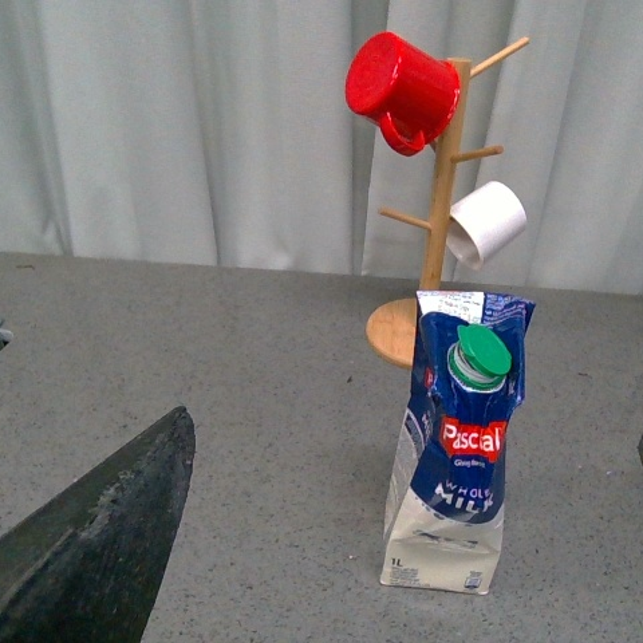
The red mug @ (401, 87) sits 14.6 inches from the gripper's fingertips.
